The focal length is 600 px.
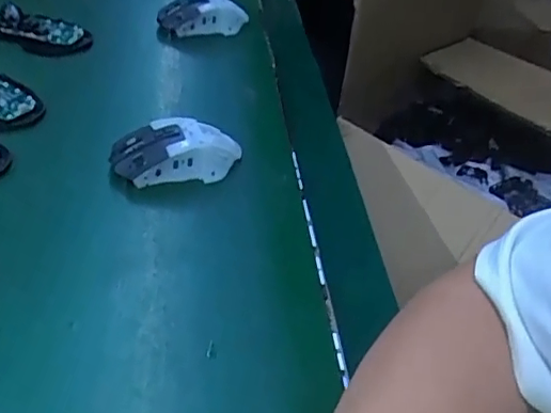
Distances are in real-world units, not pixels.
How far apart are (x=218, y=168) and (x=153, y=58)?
23.0 cm

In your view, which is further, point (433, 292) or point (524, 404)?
point (433, 292)

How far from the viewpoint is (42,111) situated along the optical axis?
0.565 metres

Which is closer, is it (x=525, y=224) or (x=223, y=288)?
(x=525, y=224)

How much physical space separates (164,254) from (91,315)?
0.072 metres

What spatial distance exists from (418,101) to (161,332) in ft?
2.032

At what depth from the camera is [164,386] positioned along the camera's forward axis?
1.232 feet

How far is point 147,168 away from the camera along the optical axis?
1.639 ft

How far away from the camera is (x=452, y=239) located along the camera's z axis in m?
0.653

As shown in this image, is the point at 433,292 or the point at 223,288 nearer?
the point at 433,292

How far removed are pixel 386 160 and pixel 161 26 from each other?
12.08 inches

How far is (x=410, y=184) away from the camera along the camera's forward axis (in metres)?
0.673

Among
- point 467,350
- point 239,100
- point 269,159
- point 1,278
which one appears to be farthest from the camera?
point 239,100

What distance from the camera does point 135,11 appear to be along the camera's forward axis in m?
0.738

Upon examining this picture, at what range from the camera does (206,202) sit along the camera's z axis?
1.640ft

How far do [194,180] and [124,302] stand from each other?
0.141 meters

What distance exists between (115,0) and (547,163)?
25.71 inches

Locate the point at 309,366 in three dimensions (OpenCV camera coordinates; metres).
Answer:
(0.022, 0.106, 0.403)

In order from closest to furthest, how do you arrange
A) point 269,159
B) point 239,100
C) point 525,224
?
point 525,224
point 269,159
point 239,100

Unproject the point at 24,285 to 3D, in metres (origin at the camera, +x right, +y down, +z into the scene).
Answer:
(-0.177, 0.056, 0.414)

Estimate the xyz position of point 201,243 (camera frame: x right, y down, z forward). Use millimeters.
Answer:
(-58, 29, 464)

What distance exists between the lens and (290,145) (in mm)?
587

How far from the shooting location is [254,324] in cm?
41.8
